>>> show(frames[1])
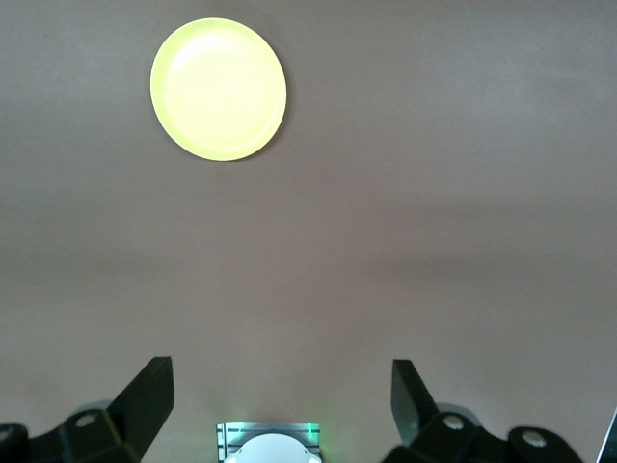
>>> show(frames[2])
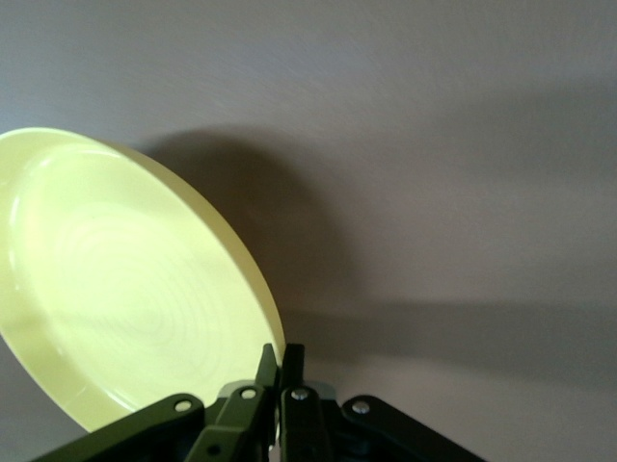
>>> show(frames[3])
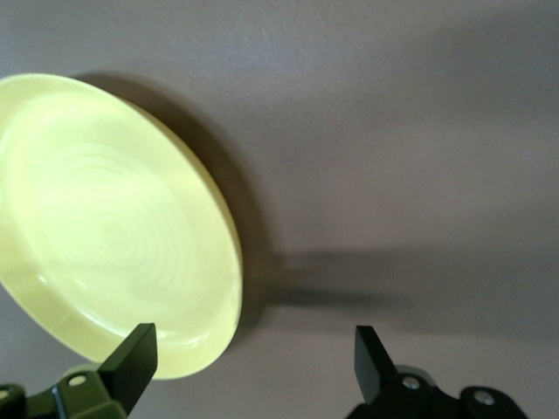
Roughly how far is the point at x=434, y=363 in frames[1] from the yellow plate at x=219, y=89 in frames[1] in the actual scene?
58.3cm
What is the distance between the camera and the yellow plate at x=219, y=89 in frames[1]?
51.9cm
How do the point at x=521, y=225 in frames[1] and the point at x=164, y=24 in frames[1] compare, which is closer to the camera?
The point at x=164, y=24 in frames[1]
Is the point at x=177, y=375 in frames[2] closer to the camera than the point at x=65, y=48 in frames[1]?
Yes
